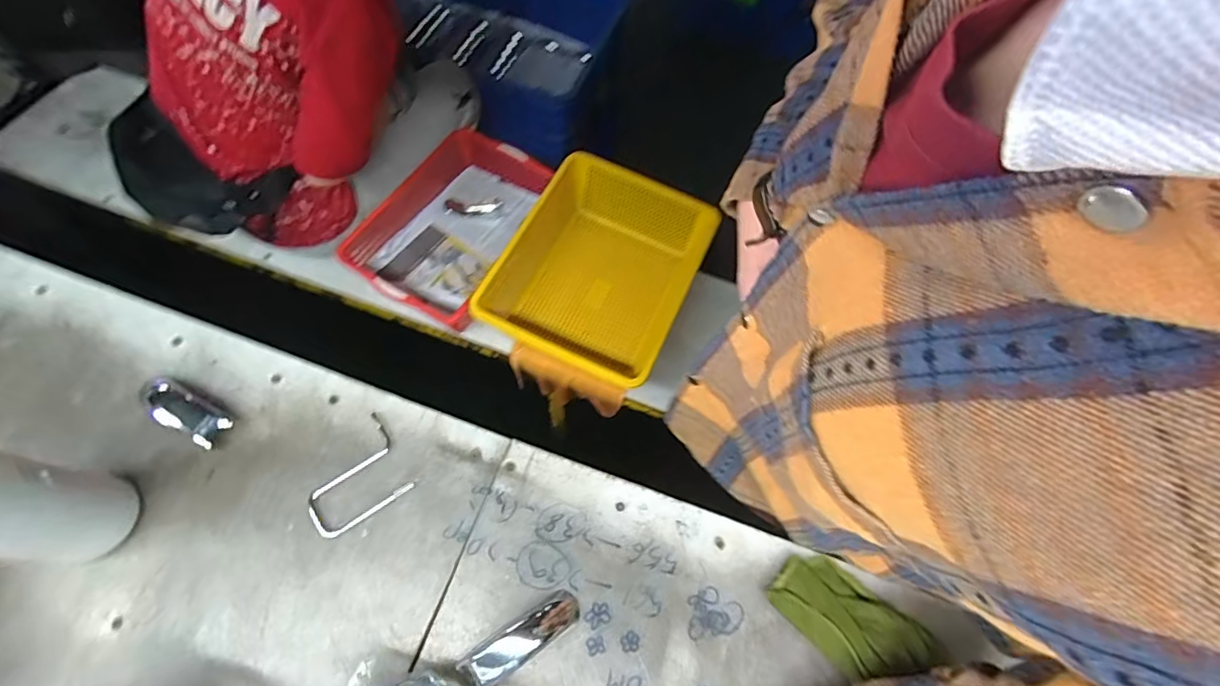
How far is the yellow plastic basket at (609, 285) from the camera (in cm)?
93.8
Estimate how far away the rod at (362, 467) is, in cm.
49.8
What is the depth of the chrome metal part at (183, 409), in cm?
50.5
